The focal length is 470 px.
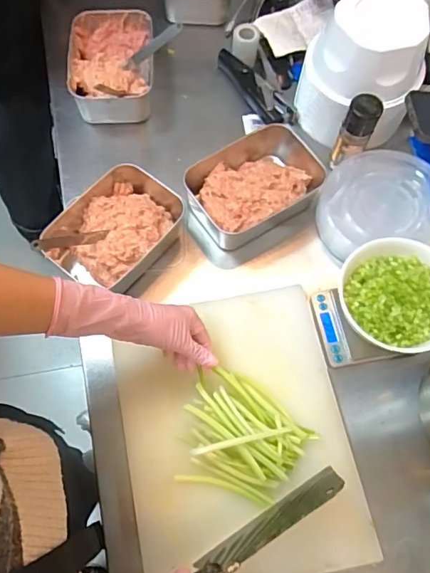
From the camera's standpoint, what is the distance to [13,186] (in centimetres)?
127.6

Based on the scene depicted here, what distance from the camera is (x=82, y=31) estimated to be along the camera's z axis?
0.802m

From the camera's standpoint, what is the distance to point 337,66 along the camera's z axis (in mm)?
691

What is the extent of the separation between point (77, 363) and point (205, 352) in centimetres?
95.6

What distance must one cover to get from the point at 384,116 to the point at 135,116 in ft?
1.216

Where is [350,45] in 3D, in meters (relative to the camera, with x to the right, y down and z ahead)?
(0.176, -0.313, 0.668)

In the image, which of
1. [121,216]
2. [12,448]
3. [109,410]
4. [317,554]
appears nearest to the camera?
[12,448]

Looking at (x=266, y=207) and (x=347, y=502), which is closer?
(x=347, y=502)

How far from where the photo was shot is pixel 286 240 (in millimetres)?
737

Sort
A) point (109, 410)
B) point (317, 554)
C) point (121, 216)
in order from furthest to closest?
point (121, 216) → point (109, 410) → point (317, 554)

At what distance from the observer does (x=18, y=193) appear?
129.4 centimetres

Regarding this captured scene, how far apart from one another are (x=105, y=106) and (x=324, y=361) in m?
0.490

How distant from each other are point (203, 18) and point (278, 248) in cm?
45.9

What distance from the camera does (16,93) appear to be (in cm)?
95.4

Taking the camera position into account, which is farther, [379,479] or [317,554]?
[379,479]

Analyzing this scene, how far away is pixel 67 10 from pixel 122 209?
0.512m

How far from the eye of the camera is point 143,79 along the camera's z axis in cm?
79.0

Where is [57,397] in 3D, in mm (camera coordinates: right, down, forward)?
(-485, 344, 1388)

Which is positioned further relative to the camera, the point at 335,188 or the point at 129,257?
the point at 335,188

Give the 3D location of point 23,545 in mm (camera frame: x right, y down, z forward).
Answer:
(-156, 212, 357)

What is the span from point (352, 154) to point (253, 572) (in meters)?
0.578

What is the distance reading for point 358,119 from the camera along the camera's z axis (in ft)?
2.204

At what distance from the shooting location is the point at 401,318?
56.1 cm
